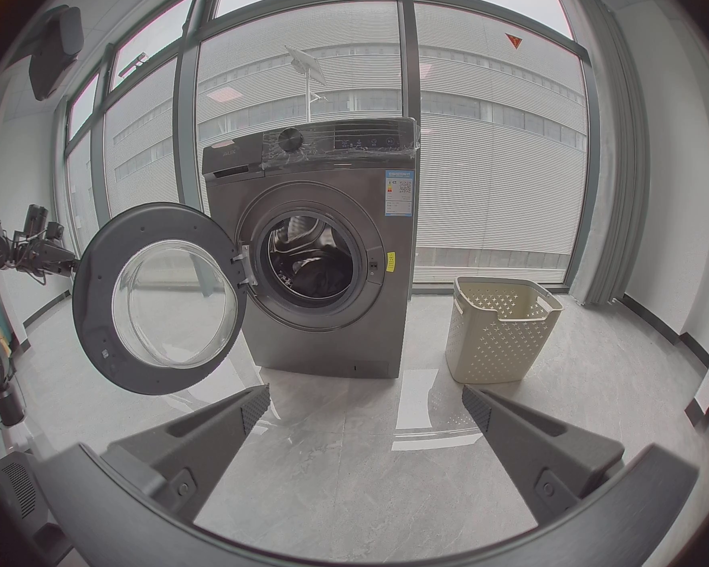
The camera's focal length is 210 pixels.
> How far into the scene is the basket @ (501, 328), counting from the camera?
22.0 in
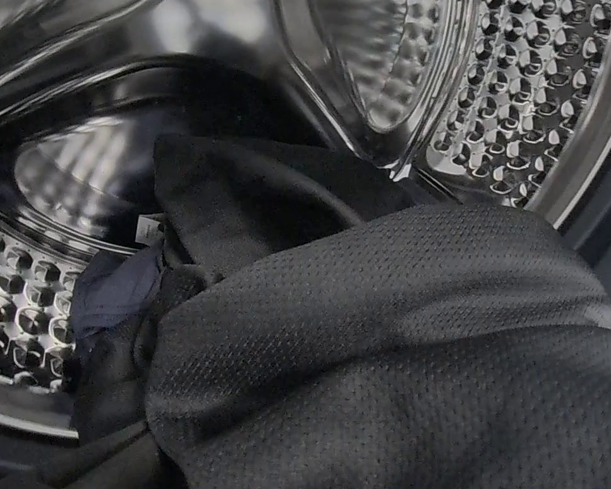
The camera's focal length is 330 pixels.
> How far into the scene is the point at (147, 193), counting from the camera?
11.1 in
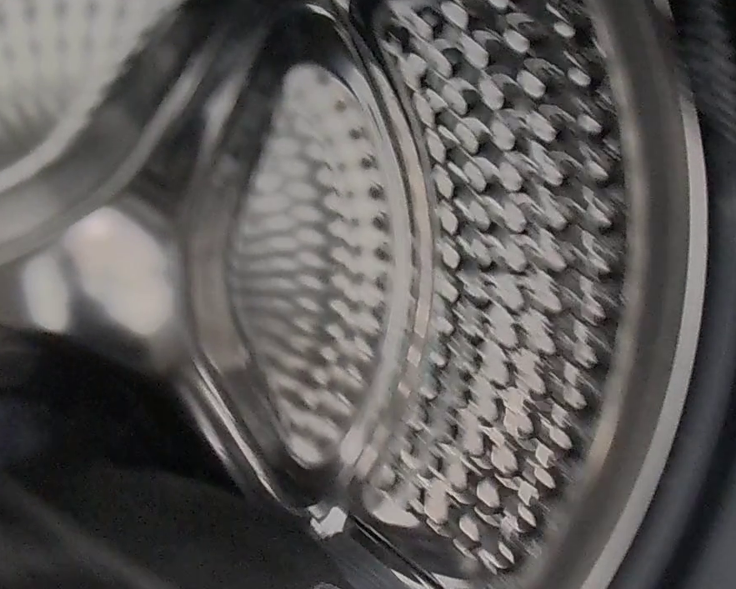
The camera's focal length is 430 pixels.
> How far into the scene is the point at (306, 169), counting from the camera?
12.1 in
